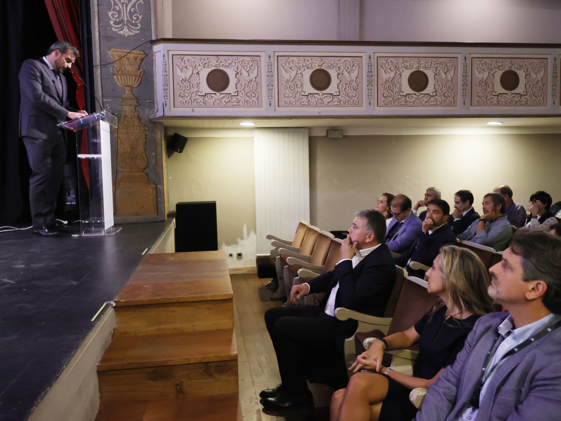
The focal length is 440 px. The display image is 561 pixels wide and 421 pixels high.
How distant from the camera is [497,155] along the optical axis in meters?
6.86

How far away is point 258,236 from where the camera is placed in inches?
251

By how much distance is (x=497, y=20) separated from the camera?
23.1ft

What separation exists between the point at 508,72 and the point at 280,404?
5158 millimetres

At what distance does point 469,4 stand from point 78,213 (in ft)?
21.8

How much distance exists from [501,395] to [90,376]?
1.45 metres

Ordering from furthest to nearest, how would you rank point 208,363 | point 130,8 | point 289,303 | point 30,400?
point 130,8 → point 289,303 → point 208,363 → point 30,400

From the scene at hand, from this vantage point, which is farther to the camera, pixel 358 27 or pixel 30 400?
pixel 358 27

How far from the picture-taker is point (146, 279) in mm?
2532

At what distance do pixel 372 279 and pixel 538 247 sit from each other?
3.95 ft

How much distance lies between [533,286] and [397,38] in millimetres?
6415

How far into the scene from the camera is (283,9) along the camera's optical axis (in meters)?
6.63

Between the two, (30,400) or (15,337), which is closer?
(30,400)

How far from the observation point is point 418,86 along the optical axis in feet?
18.1

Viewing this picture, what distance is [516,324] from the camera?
4.13 ft

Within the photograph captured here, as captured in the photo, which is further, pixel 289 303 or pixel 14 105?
pixel 14 105

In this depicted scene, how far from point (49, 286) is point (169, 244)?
2.66m

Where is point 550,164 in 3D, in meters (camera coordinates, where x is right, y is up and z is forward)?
(4.31, 0.73, 6.91)

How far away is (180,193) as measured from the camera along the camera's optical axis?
20.9 ft

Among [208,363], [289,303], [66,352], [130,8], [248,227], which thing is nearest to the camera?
[66,352]

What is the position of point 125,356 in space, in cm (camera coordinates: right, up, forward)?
(-67, -62, 190)

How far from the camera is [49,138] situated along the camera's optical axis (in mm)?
3902

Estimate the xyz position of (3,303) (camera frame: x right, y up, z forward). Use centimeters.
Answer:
(-127, -43, 206)
